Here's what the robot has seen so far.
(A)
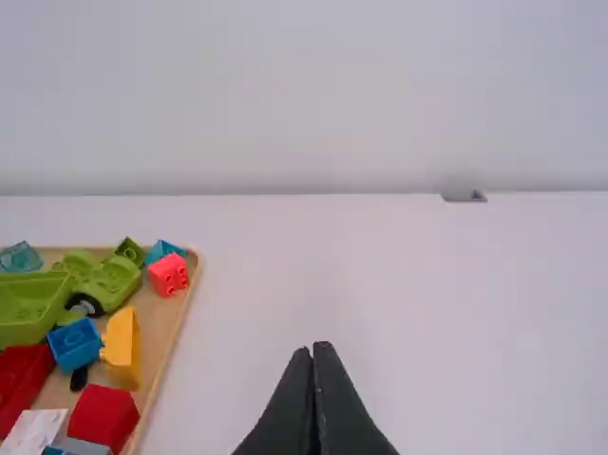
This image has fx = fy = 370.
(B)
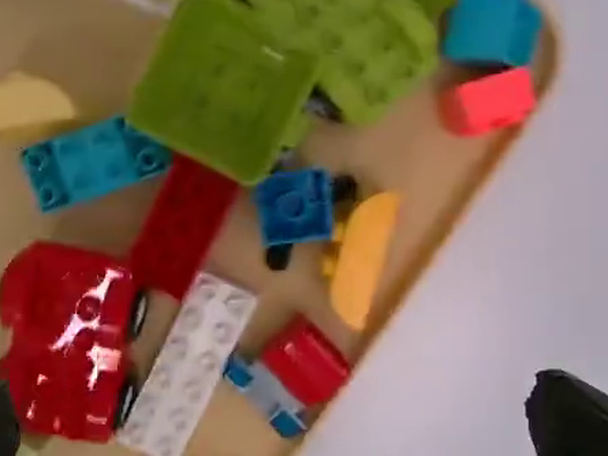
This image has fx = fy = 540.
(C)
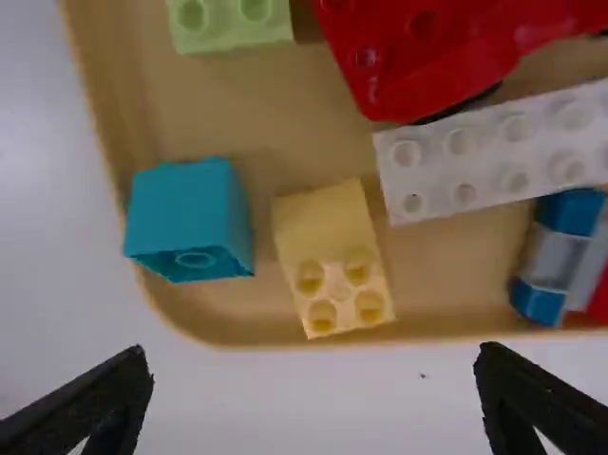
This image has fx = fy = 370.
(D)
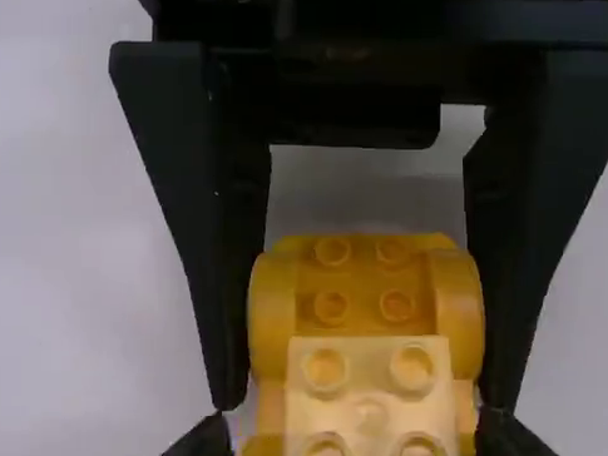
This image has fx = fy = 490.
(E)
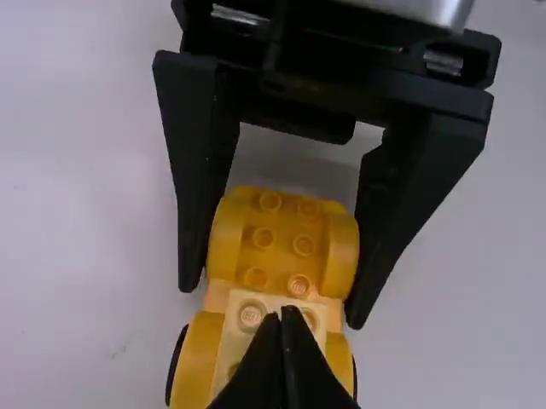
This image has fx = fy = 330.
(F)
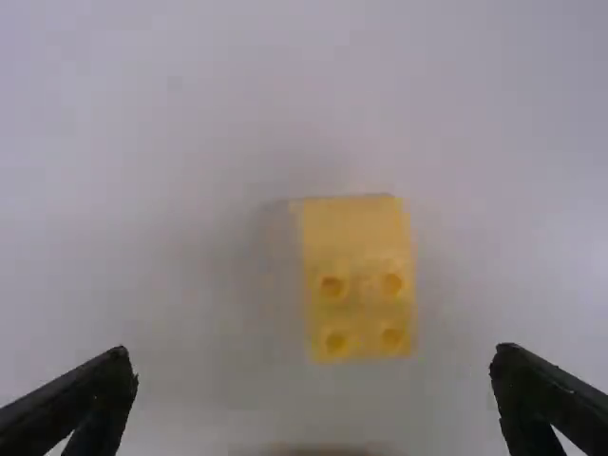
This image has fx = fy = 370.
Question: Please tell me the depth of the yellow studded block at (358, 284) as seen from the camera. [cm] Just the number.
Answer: 10.8

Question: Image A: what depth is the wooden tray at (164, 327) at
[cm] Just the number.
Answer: 34.0

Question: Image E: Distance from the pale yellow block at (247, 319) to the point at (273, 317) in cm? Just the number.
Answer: 2.1

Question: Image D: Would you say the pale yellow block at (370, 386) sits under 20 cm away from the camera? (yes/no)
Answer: Yes.

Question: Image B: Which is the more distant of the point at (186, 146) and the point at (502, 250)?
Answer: point at (502, 250)

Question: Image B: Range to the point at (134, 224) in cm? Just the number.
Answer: 26.2

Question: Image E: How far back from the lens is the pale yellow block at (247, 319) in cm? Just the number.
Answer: 10.4

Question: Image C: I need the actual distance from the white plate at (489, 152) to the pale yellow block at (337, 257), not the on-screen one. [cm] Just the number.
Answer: 5.5

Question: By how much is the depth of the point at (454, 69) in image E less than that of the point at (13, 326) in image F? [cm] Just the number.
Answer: 2.8

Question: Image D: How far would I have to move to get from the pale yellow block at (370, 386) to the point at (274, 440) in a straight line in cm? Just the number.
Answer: 2.3

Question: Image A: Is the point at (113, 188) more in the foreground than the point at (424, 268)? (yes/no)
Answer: No.

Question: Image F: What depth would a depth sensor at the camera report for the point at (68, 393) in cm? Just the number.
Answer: 7.0

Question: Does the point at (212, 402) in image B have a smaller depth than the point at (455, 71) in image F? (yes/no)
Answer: No.

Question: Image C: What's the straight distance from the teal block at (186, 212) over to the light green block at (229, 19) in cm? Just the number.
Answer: 5.6

